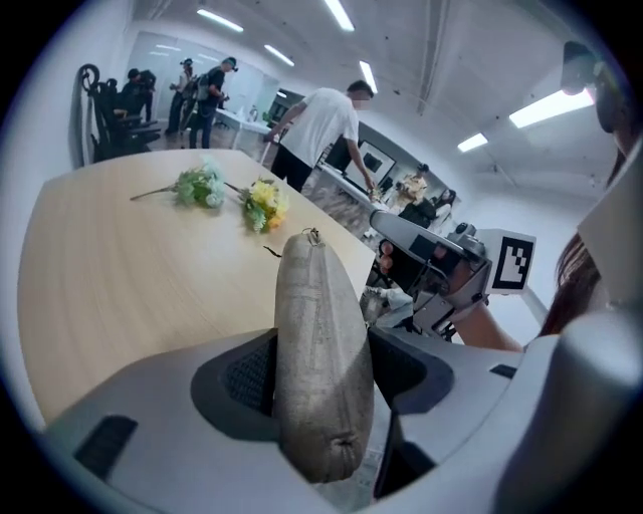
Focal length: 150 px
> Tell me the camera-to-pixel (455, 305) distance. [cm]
12.4
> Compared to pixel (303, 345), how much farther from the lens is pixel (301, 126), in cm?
93.8
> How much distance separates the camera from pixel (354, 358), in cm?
6.6
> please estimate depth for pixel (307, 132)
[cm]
101.5
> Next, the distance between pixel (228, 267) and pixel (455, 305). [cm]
37.4
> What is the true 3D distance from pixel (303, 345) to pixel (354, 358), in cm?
2.6
